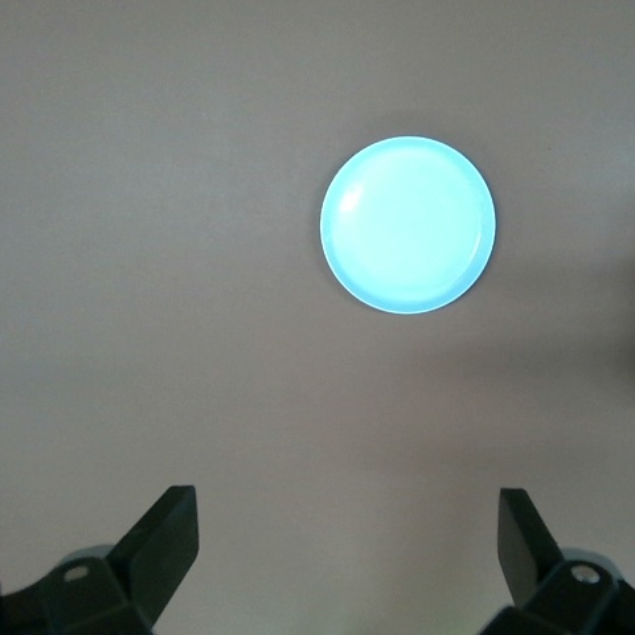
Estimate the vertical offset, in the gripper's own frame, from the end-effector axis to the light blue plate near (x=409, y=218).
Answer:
up: 14.0 cm
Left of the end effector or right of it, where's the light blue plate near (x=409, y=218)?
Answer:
right
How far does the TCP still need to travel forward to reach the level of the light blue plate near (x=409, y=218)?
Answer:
40.8 cm
